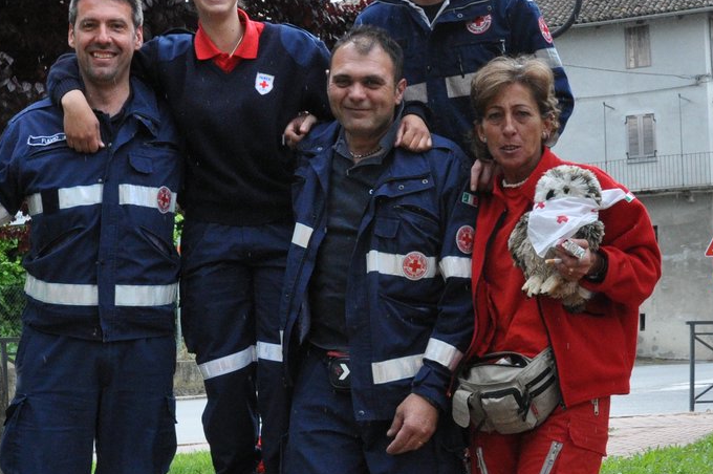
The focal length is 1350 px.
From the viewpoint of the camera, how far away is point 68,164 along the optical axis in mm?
4498

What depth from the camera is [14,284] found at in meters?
28.9

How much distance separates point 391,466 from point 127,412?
3.06 ft

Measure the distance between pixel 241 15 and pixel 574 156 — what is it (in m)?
38.9

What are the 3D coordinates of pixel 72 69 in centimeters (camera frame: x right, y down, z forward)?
(-99, -58, 475)

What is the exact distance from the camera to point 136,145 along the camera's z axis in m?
4.55

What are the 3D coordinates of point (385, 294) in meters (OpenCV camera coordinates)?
(0.09, 0.18, 4.24)

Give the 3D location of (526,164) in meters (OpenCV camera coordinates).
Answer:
(0.54, -0.23, 4.33)

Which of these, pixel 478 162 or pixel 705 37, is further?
pixel 705 37

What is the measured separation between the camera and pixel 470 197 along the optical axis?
14.4ft

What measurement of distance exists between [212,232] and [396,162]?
0.74 m

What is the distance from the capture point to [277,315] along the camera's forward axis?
4.59 metres

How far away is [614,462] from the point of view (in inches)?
448

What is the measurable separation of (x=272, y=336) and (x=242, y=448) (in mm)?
501

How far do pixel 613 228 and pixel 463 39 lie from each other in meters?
0.93

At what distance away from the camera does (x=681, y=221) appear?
39707 millimetres

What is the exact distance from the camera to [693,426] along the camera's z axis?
626 inches

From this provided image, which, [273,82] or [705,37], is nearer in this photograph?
[273,82]

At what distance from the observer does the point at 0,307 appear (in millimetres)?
29195

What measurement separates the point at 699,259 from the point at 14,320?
19.9m
